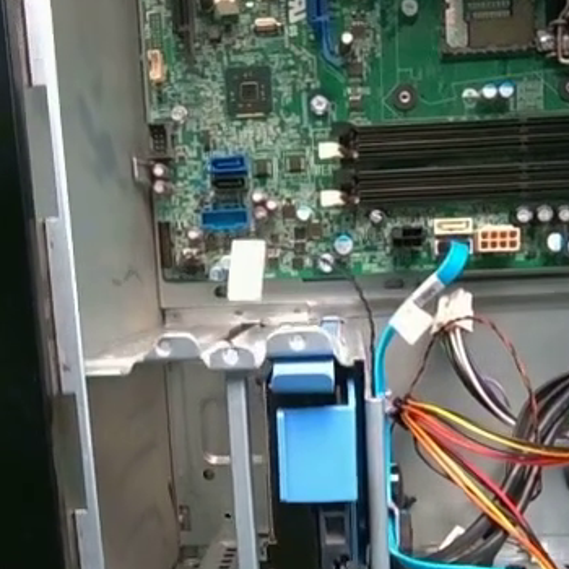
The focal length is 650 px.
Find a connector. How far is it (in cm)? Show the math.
Location: (496, 239)
Edge pixels: (475, 238), (521, 238)
Apparent span = 521 - 475 = 46 px
Actual span ~ 2.1 cm
Depth = focal length * actual span / apparent span = 650 * 2.1 / 46 = 29.7 cm
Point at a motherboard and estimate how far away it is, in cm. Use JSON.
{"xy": [360, 111], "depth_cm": 29.8}
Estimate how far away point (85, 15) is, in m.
0.243
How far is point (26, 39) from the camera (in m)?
0.154
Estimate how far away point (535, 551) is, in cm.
25.9
